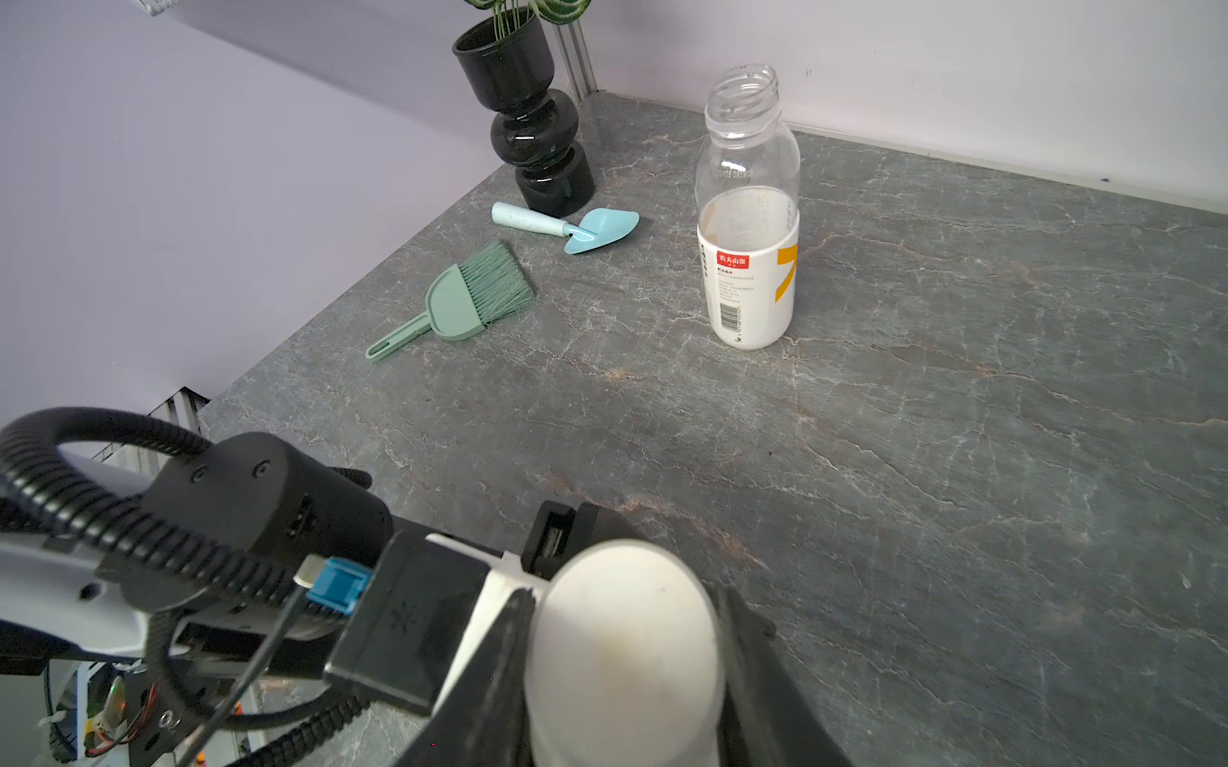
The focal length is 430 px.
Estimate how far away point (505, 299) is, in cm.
46.1
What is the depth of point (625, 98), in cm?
66.5
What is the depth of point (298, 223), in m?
0.54
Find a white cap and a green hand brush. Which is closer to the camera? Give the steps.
White cap: at (624, 675), depth ≈ 7.6 cm
Green hand brush: at (483, 289), depth ≈ 48.4 cm
Depths: 7.6 < 48.4
Closer: white cap
